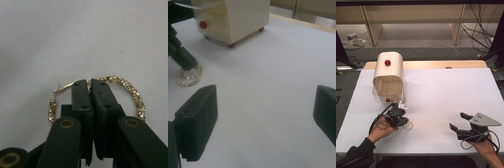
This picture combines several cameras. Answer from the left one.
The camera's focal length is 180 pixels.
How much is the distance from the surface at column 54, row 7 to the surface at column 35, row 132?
My estimate is 95 millimetres.

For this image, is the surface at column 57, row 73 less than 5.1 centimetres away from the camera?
no

